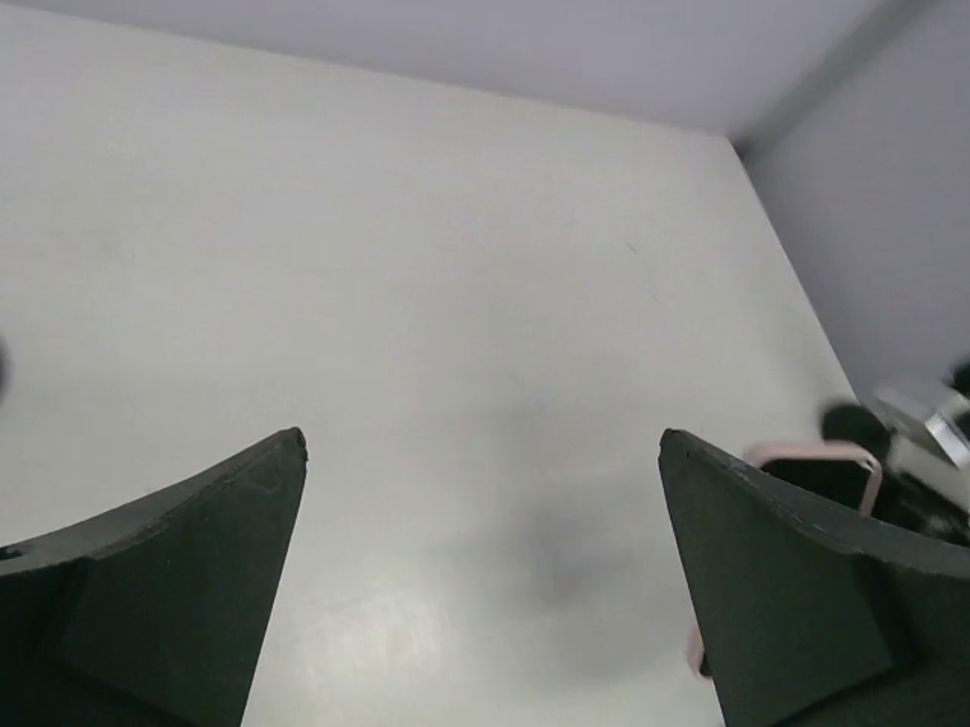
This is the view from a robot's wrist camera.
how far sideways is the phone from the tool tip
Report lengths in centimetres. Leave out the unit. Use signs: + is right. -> 17.4
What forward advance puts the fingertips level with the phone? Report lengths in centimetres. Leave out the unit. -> 6.7
